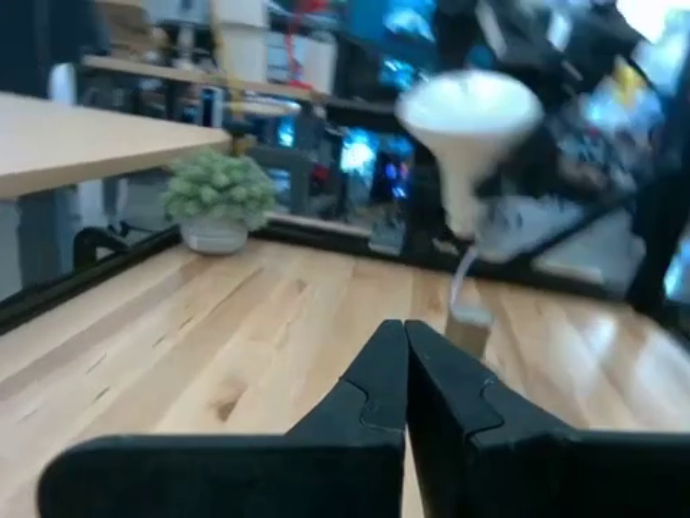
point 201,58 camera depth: 104 inches
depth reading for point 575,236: 28 inches
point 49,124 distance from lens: 38 inches
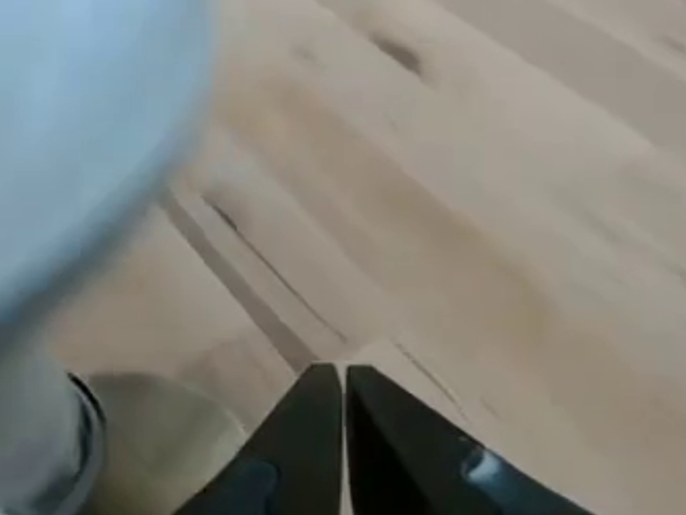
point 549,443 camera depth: 8 inches
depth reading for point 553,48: 13 inches
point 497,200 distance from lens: 11 inches
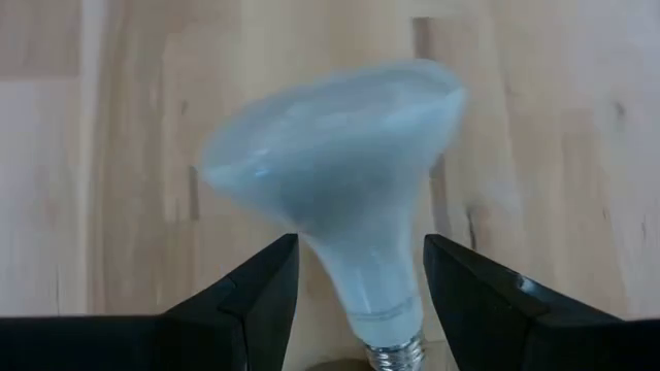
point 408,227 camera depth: 6 inches
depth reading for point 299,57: 7 inches
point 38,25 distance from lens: 7 inches
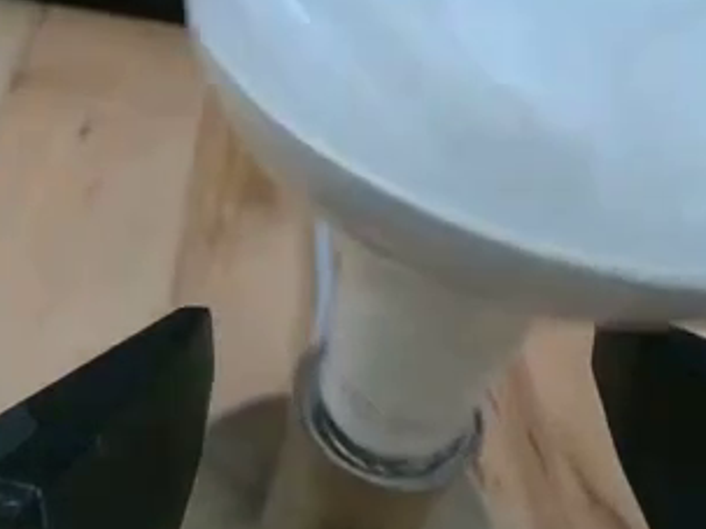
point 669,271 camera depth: 3 inches
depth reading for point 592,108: 3 inches
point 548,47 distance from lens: 3 inches
